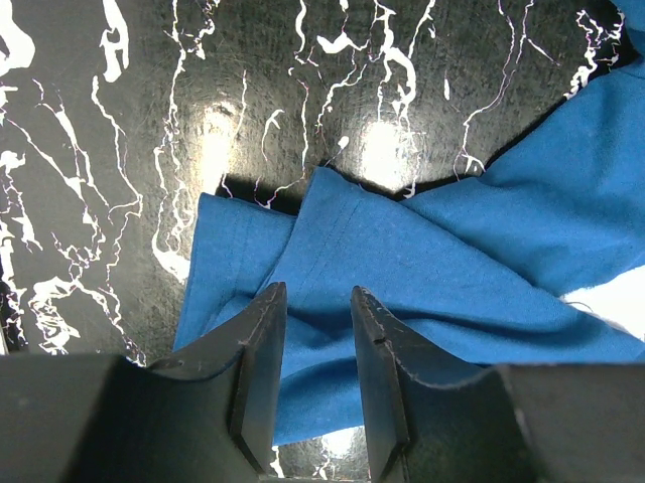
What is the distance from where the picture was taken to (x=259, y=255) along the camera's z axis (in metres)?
0.212

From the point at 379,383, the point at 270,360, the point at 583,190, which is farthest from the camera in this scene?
the point at 583,190

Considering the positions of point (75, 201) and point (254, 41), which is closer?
point (254, 41)

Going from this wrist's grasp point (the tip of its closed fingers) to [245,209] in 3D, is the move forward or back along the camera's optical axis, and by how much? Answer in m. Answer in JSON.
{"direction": "forward", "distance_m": 0.048}

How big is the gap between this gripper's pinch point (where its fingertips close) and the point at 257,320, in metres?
0.048

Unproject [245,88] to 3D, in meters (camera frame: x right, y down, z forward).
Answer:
(-0.040, -0.080, 0.200)

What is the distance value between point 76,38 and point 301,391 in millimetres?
227

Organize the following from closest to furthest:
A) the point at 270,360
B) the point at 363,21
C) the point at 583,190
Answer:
the point at 270,360 < the point at 363,21 < the point at 583,190

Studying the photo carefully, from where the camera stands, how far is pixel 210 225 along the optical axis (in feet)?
0.664

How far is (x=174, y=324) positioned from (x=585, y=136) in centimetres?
26.2

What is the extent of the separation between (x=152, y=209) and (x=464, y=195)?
17.1cm

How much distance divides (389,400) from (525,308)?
202mm

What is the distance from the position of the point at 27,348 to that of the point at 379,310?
0.841 ft

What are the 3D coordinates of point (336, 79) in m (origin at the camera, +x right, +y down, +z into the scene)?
(0.006, -0.084, 0.199)

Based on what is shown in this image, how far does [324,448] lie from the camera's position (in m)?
0.293

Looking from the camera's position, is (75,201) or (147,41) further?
(75,201)

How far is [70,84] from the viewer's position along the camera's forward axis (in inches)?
7.74

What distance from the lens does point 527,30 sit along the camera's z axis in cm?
19.3

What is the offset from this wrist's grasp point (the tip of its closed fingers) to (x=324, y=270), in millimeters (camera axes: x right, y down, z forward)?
(2, -6, 68)

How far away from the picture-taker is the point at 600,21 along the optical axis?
0.192m

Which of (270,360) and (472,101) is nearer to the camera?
(270,360)

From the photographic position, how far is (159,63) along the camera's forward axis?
7.65 inches

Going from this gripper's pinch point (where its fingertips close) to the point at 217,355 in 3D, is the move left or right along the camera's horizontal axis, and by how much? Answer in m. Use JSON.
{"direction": "left", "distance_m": 0.020}

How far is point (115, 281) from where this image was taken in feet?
0.780

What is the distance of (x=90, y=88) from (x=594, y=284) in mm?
307

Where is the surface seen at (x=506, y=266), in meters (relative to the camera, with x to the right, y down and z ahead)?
(0.102, 0.012, 0.218)

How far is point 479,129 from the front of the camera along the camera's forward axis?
21.0cm
